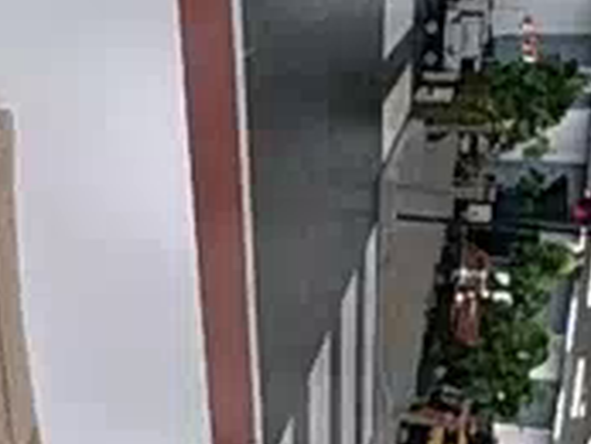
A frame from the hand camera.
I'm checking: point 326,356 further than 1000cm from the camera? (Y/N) N.
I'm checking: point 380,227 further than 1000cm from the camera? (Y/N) N.
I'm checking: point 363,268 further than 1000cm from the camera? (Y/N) N.
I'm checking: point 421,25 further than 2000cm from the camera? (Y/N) N.
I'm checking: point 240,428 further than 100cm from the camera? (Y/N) Y.
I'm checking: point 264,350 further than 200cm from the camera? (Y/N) Y.
